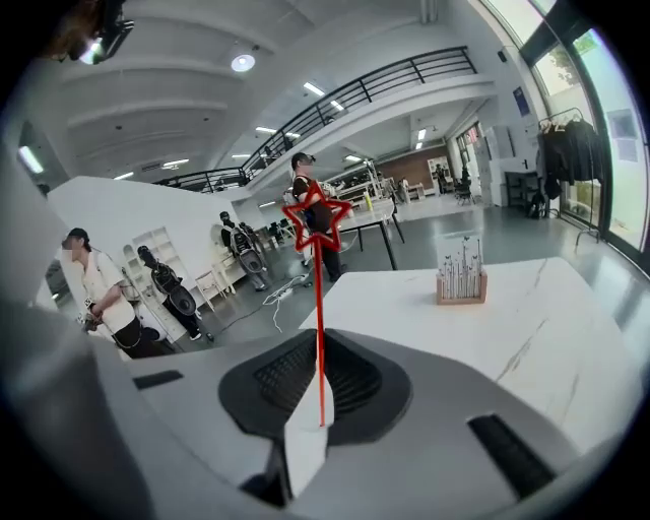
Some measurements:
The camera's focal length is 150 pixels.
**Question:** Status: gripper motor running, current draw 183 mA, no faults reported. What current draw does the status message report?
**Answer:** 183 mA

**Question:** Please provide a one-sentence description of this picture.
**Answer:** A wide-angle view shows a large indoor space with several people, a white marble-patterned table, a rack of dark clothes by the windows, and a red star shape on a thin line in front of the gripper.

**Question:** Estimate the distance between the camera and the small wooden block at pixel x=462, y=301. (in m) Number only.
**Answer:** 0.241

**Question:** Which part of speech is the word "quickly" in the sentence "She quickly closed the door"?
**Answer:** An adverb

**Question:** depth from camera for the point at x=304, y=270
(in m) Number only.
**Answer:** 2.771

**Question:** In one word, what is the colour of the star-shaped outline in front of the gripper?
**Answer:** Red

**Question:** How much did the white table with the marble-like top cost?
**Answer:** The price of the table cannot be determined from the photo.

